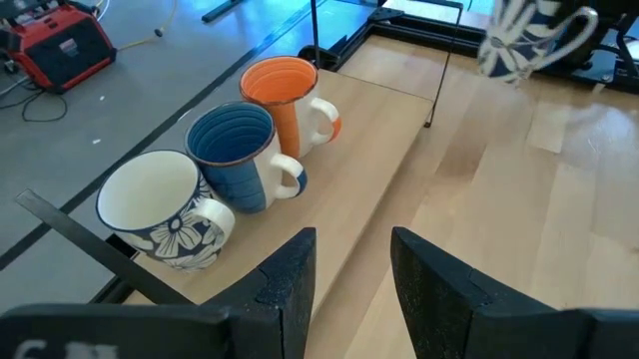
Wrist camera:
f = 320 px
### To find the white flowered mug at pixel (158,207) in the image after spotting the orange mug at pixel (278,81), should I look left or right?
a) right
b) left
b) left

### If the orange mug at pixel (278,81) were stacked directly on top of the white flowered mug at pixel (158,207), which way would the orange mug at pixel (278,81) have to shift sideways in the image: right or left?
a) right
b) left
b) left

